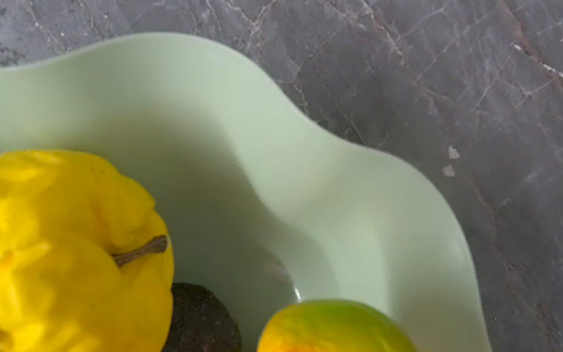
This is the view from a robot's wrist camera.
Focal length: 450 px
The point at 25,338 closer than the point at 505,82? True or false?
true
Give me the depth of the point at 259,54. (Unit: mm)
184 mm, roughly.
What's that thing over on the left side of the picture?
It's a bumpy, bright yellow fruit or vegetable with a short brown stem.
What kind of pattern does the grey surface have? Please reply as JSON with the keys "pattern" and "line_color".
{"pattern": "marble-like veining", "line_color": "whitish"}
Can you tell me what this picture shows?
It shows a wavy-edged, pale green bowl holding a few pieces of produce, resting on a grey stone-like surface.
